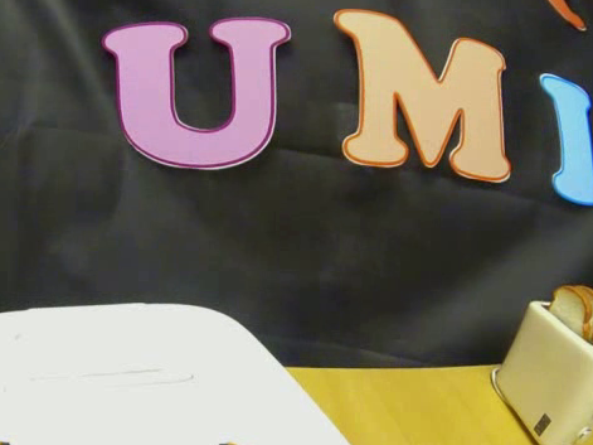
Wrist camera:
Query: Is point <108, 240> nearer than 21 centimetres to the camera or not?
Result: No.
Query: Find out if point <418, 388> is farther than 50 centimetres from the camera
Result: Yes.
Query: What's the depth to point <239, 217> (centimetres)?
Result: 52 centimetres.
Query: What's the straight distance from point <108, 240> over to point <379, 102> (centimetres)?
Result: 43 centimetres.
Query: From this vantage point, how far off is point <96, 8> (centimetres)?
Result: 44 centimetres.
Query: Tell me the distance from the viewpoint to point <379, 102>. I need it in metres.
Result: 0.54 metres.
